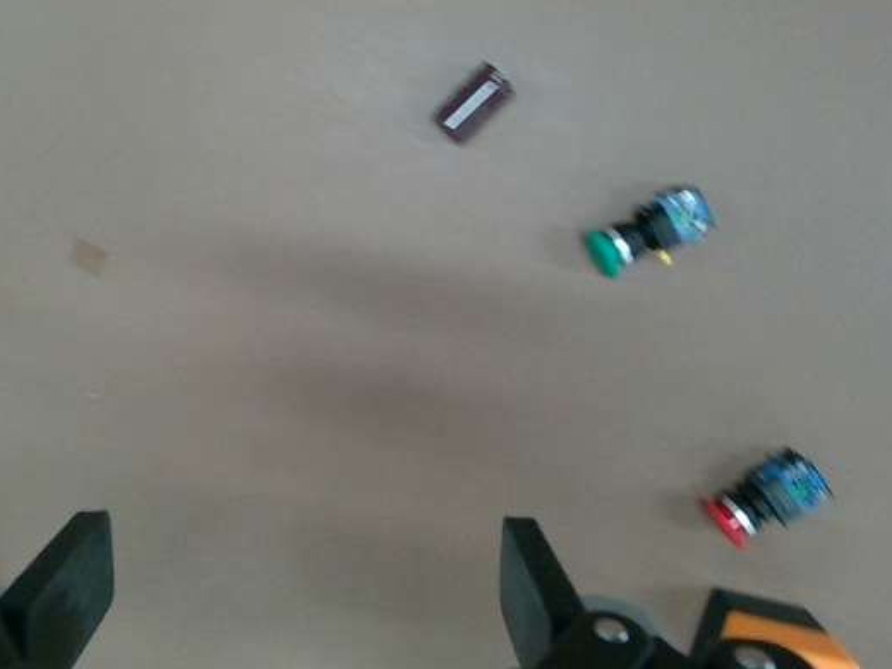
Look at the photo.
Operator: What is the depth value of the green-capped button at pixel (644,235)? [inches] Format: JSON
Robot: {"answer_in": 18.0}
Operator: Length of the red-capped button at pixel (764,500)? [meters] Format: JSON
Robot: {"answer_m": 0.079}
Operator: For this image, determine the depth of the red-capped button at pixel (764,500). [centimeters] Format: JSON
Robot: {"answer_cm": 48.6}
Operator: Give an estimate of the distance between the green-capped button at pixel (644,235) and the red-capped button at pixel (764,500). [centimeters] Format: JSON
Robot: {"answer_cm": 22.0}
